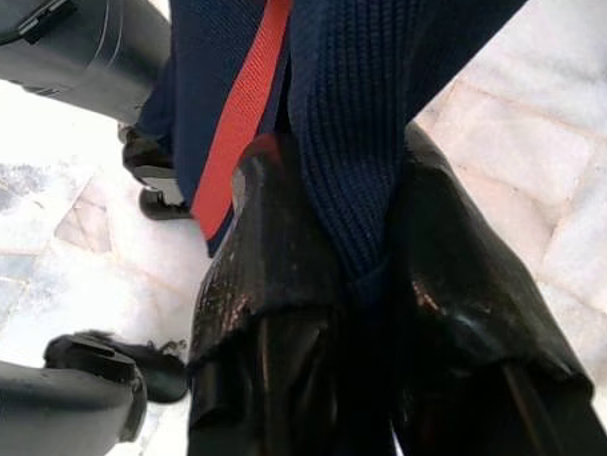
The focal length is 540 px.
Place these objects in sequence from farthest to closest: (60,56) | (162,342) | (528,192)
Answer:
1. (528,192)
2. (162,342)
3. (60,56)

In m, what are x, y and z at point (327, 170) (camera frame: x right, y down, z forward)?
(0.003, -0.007, 0.063)

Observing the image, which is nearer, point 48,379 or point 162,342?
point 48,379

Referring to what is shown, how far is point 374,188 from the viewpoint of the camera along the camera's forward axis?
6.3 cm

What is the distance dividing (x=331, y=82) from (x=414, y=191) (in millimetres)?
16

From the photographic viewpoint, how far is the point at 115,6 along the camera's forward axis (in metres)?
0.30

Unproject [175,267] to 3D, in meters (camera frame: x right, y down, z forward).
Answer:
(-0.187, 0.057, 0.785)

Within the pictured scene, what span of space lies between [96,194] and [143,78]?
523 millimetres

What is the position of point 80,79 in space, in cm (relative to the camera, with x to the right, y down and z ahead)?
(-13.4, -8.9, 31.5)

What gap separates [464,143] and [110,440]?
765mm

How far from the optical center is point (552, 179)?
918mm

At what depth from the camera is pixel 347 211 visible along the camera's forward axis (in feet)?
0.21

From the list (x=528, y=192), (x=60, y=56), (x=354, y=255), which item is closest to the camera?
(x=354, y=255)

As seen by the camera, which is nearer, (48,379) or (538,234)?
(48,379)

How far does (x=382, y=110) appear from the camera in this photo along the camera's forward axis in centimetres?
6.3

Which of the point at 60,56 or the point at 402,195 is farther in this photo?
the point at 60,56

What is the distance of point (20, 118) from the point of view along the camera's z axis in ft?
2.83

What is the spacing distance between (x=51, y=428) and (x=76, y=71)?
209mm

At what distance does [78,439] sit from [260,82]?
0.32m

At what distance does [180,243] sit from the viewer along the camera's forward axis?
31.32 inches

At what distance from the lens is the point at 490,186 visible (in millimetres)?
921

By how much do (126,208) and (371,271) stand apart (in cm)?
80.1

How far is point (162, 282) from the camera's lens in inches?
30.68
